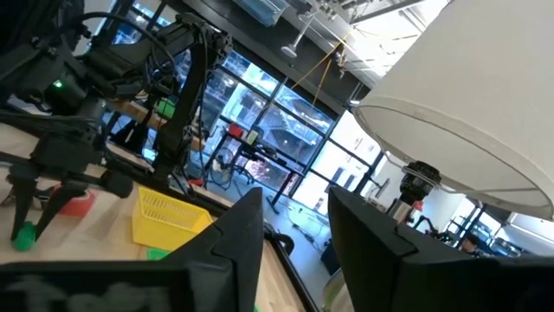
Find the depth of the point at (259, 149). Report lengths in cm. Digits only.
445.3
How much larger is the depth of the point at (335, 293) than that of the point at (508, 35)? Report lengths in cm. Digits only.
9.0
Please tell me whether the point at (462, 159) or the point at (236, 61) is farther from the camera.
point at (236, 61)
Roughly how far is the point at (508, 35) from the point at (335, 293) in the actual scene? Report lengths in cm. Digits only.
36.5
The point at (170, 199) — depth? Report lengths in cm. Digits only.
55.9
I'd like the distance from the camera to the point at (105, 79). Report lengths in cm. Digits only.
39.1
